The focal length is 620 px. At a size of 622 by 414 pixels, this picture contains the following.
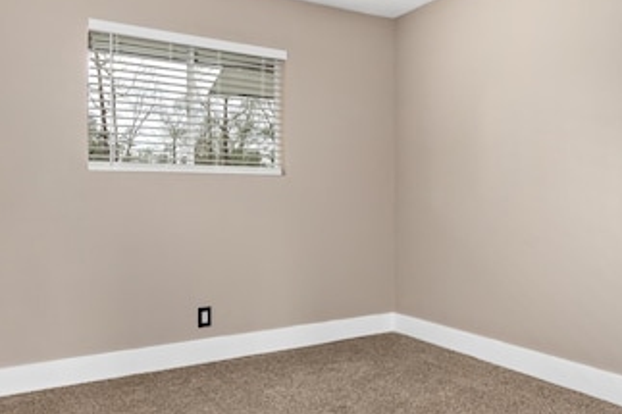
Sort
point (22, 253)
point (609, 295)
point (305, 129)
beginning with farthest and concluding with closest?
1. point (305, 129)
2. point (22, 253)
3. point (609, 295)

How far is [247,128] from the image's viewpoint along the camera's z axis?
4.38m

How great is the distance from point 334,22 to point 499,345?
8.59ft

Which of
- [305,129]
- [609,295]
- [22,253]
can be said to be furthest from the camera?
[305,129]

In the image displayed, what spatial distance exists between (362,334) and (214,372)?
126cm

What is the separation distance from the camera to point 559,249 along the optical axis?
11.1ft

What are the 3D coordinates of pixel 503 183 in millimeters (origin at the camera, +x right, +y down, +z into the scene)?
(1230, -147, 3796)

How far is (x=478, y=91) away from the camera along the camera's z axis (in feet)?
13.1

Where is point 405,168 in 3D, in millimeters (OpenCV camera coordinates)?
(747, -298, 4754)

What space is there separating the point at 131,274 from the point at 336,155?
1.64 m

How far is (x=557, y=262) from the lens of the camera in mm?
3390

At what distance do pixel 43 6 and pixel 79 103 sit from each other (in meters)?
0.54

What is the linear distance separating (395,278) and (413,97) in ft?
4.67

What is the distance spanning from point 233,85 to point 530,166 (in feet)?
6.71

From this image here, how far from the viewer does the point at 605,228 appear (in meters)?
3.08

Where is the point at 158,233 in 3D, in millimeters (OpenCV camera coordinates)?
(-910, 169, 4054)

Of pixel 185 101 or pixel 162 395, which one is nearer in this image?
pixel 162 395

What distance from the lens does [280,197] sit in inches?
175

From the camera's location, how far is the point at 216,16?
4.22 m

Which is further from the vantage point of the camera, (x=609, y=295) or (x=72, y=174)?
(x=72, y=174)

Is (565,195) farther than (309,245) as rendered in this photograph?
No

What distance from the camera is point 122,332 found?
393 centimetres

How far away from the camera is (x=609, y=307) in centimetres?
306
